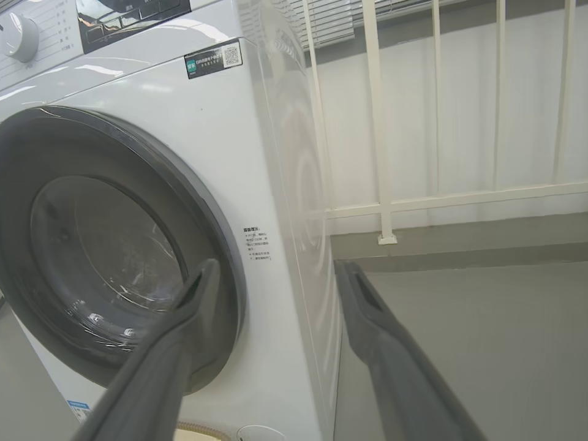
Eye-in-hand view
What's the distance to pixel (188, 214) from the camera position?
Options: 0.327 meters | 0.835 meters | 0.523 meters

0.327 meters

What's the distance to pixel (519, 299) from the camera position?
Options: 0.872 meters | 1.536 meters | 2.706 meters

0.872 meters

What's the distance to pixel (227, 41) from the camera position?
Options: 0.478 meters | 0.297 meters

0.297 meters

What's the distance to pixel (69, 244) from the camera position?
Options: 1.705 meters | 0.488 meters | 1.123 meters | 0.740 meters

0.488 meters

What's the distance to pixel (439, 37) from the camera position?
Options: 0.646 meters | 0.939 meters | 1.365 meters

0.939 meters

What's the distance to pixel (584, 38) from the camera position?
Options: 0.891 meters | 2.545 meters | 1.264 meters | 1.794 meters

0.891 meters

